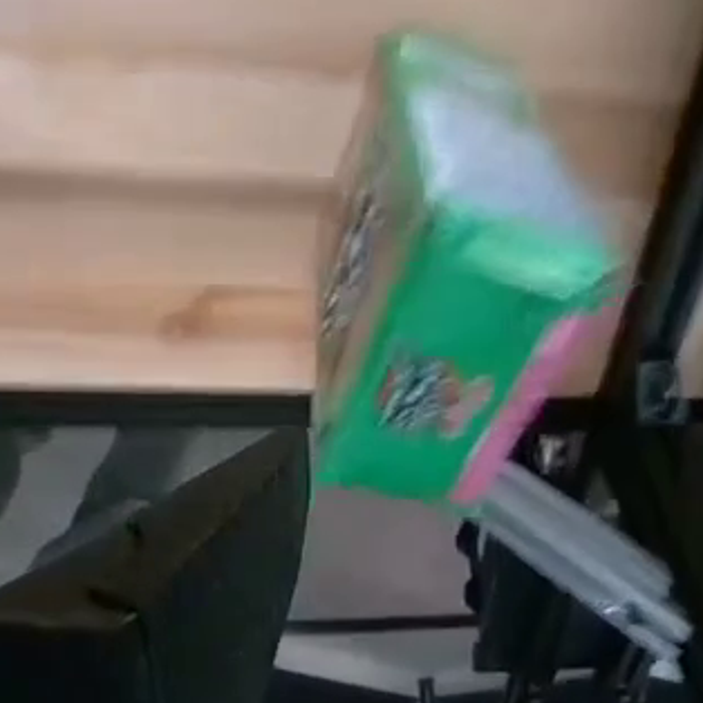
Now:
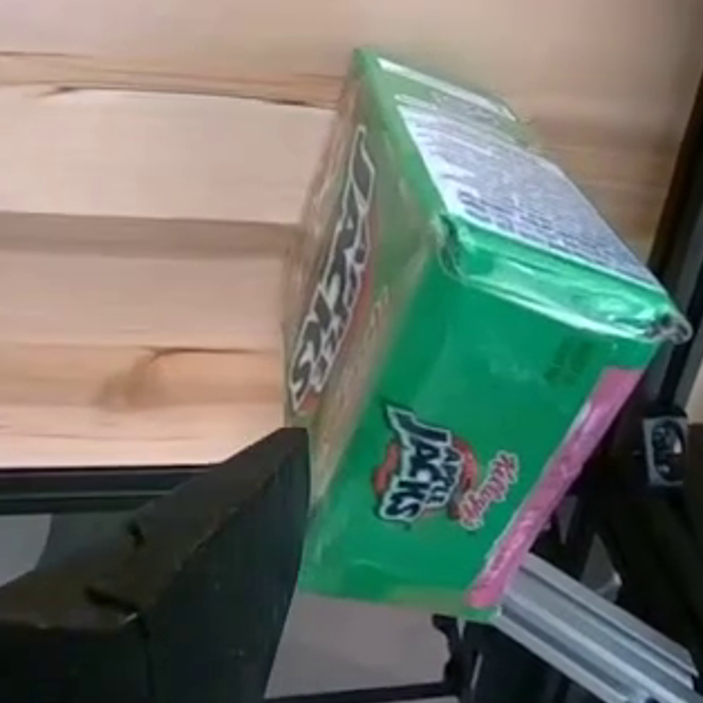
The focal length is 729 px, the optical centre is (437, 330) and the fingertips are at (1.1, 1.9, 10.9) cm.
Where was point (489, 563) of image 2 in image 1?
[470, 461]
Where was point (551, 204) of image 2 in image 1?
[531, 179]
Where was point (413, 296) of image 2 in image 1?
[408, 256]
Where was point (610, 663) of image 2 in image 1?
[594, 571]
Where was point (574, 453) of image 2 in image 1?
[540, 377]
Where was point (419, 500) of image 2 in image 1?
[414, 412]
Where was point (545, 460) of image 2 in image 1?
[512, 381]
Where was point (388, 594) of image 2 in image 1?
[389, 483]
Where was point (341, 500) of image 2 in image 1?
[351, 411]
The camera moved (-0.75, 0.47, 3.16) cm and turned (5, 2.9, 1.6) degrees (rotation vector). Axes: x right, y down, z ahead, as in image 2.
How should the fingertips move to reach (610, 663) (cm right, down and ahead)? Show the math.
Same point in image 1: (594, 571)
Lens distortion: small
Corrected for the turn = (594, 571) rotated by (-5, -2.9, -1.6) degrees = (568, 637)
Parallax in x = 568 - 610 = -42 px
Pixels from centre = 568 - 437 = 131 px
Depth = (focal length × move right - pixels from centre × move ahead) / parallax = (729 × (-0.75) - 131 × 3.16) / (-42) = (-546.75 - 413.96) / (-42) = -960.71 / (-42) = 22.9 cm
Right of the camera ≈ 5.5 cm
Down from the camera ≈ 10.6 cm
Offset = (right, down, depth) - fingertips = (5.5, 10.6, 22.9) - (1.1, 1.9, 10.9) = (4.4, 8.7, 12.0) cm
Between the fingers? no
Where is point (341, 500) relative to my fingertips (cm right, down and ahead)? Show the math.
Same point in image 1: (351, 411)
Lens distortion: small, but the parallax is too slight for a reliable depth
Estimated depth ≈ 12.5 cm
Right of the camera = (x - centre x) × depth / focal length = (341 - 437) × 12.5 / 729 = -1.6 cm
Down from the camera = (y - centre y) × depth / focal length = (500 - 330) × 12.5 / 729 = 2.9 cm
Offset = (right, down, depth) - fingertips = (-1.6, 2.9, 12.5) - (1.1, 1.9, 10.9) = (-2.7, 1.0, 1.6) cm
Between the fingers? maybe
